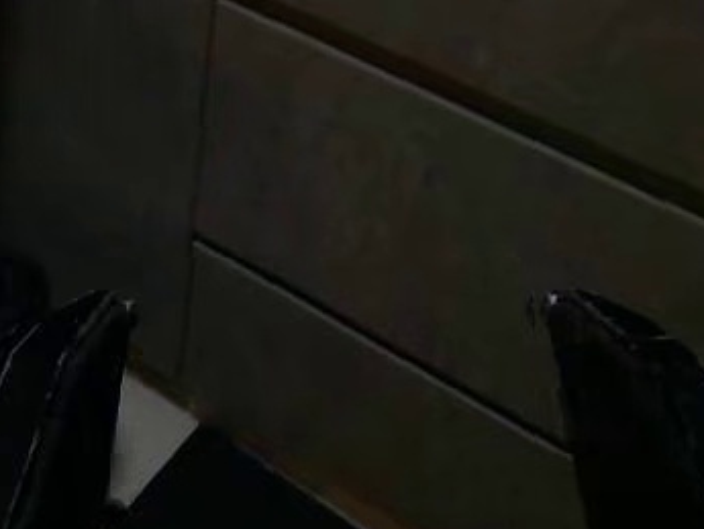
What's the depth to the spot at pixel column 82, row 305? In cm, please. About 9.8 cm
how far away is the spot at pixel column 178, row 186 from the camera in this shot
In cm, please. About 66.5 cm
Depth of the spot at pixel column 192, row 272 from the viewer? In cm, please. About 72.3 cm
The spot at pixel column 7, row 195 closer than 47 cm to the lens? No
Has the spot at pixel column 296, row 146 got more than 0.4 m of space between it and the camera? Yes
